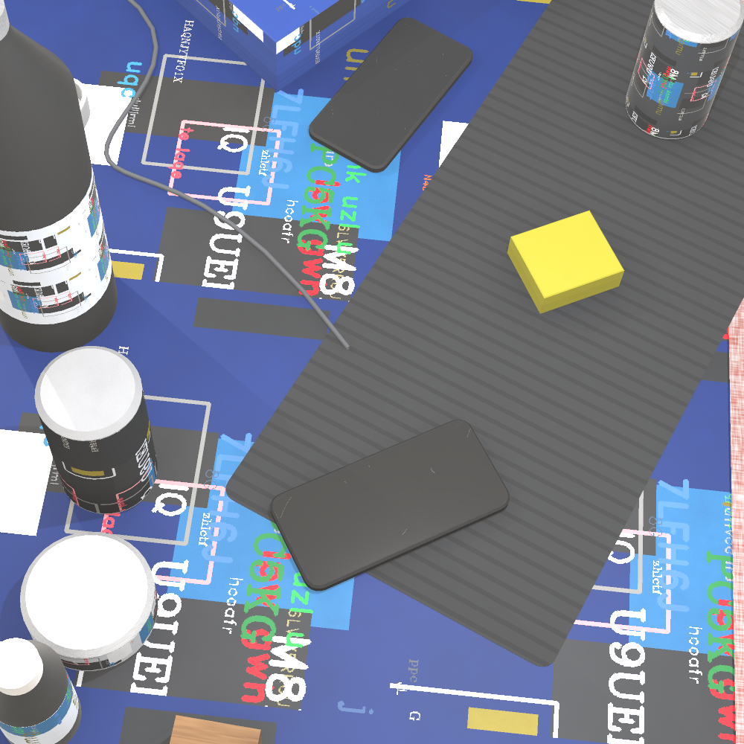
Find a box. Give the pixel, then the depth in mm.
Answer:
[565, 261], 1116 mm

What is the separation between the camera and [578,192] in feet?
3.854

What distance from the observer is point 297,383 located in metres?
1.086

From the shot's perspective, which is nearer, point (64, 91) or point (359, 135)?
point (64, 91)

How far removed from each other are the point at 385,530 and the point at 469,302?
196 millimetres

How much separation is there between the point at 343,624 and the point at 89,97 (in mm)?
475

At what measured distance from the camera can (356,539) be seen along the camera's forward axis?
1.022 metres

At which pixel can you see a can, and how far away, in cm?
[681,65], 112.1 cm

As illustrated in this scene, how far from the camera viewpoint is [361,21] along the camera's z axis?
1.225 metres

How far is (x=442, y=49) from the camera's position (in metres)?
1.226

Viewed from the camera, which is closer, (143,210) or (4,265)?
(4,265)

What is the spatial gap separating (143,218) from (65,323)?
0.128 m

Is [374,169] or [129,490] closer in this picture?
[129,490]

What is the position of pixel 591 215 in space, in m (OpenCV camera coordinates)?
(0.164, -0.117, 1.136)

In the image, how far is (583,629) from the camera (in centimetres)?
100.8

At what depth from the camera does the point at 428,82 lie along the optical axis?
1209 mm

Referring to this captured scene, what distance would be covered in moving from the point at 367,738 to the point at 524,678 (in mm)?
109

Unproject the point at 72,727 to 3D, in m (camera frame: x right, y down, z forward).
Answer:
(-0.186, 0.221, 0.949)

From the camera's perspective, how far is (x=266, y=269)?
113.0 centimetres
